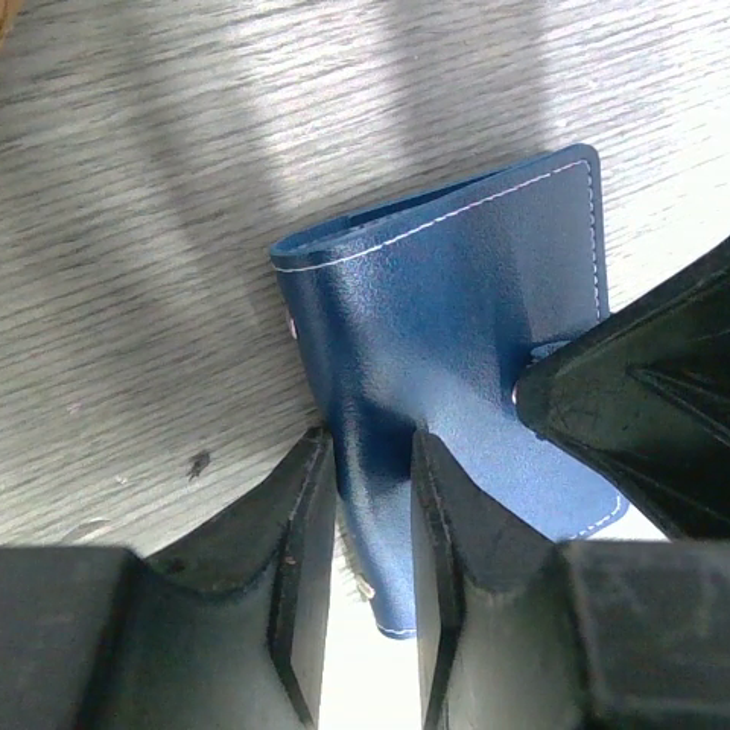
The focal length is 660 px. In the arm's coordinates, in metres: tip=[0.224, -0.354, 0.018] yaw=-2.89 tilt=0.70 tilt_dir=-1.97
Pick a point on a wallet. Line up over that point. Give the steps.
Wallet: pixel (440, 285)
Going straight down, the gripper lands at: (366, 447)
Gap right in the picture ≈ 0.013 m
Gap up in the picture ≈ 0.037 m
Picture right, in the arm's axes = (cos(yaw), sin(yaw)) = (cos(-2.89), sin(-2.89)) = (-0.969, -0.249)
Picture up, in the arm's axes = (-sin(yaw), cos(yaw)) = (0.249, -0.969)
Move = gap right · picture right + gap up · picture up = 0.013 · (-0.969, -0.249) + 0.037 · (0.249, -0.969) = (-0.003, -0.039) m
Target = tip + move = (0.224, -0.354) + (-0.003, -0.039) = (0.221, -0.393) m
Distance to move = √((-0.003)² + (-0.039)²) = 0.039 m
Lined up to begin with (within 0.02 m)? 0.039 ≥ 0.02, so no
